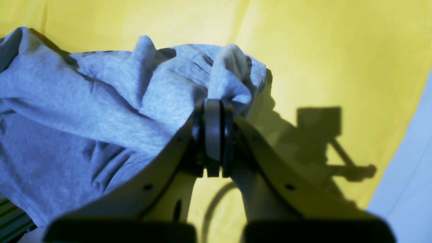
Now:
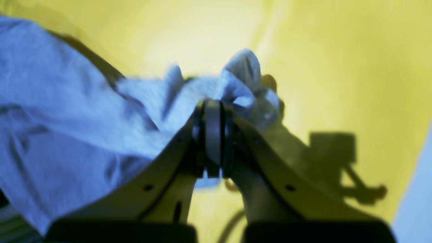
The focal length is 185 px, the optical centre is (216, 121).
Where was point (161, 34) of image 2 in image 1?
out of view
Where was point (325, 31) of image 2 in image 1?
out of view
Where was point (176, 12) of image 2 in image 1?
out of view
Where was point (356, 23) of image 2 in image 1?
out of view
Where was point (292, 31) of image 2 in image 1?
out of view
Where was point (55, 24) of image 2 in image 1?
out of view
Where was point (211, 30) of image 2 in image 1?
out of view
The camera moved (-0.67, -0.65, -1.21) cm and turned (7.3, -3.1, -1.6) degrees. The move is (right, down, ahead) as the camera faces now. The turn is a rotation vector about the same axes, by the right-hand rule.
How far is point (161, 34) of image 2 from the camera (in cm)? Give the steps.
In image 1: out of view, so can't triangulate
Depth ~ 25.0 cm
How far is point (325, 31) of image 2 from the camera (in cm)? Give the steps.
In image 1: out of view, so can't triangulate
Depth ~ 21.2 cm
